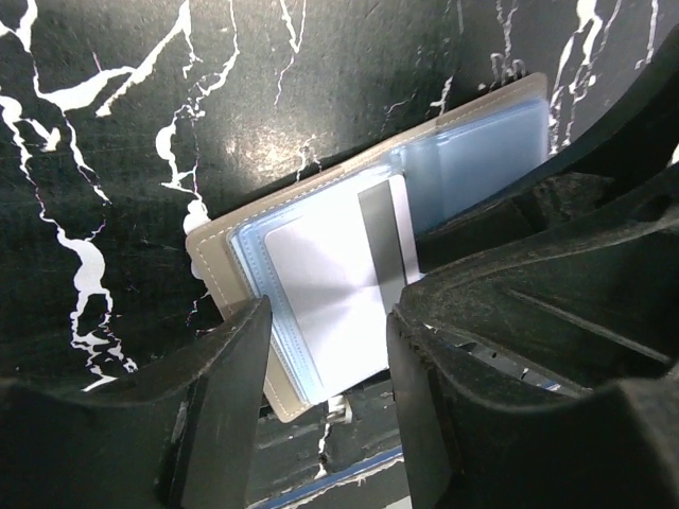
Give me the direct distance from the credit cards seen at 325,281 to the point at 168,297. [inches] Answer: Somewhere around 2.1 in.
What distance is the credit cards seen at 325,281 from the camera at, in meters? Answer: I'd estimate 0.153 m.
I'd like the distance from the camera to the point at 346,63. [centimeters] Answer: Roughly 13.3 cm from the viewpoint.
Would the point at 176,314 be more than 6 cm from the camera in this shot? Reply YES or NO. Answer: YES
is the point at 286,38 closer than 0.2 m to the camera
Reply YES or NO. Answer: YES
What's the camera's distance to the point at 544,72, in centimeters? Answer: 17.7 cm, roughly.
